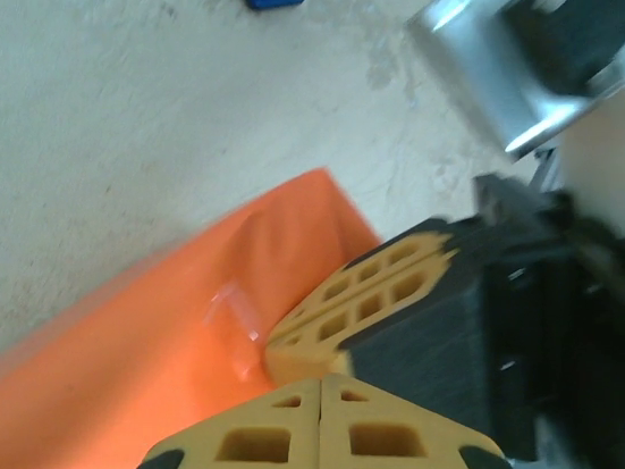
**the camera and the tape seen at x=236, y=318 more than 300 millimeters apart? Yes or no?**
No.

**the camera and the paper seen at x=128, y=361 more than 200 millimeters apart? Yes or no?**
No.

**the camera and pixel x=545, y=77 more than 200 millimeters apart? Yes or no?**
No.

**the camera and pixel x=592, y=31 more than 46 millimeters apart? Yes or no?**
Yes.

**the camera and pixel x=348, y=324 more than 300 millimeters apart? Yes or no?**
No.

**the camera and pixel x=85, y=173 more than 110 millimeters apart? Yes or no?**
Yes.

**depth from camera for pixel x=245, y=131
(Unit: millimeters)**
Approx. 336 millimeters.

**Estimate depth: pixel x=87, y=365. (Unit: millimeters)**
Approx. 116 millimeters.

